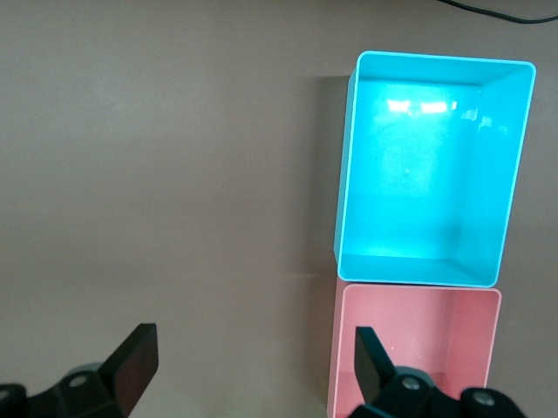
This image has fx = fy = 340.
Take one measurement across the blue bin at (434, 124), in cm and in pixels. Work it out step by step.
Physical span ≈ 32.2 cm
Opposite edges: (423, 283), (443, 56)
Apparent span = sqrt((443 - 423)^2 + (283 - 56)^2) = 228 px
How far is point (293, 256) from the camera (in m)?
0.594
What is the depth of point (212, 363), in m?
0.632
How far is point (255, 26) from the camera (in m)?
0.525
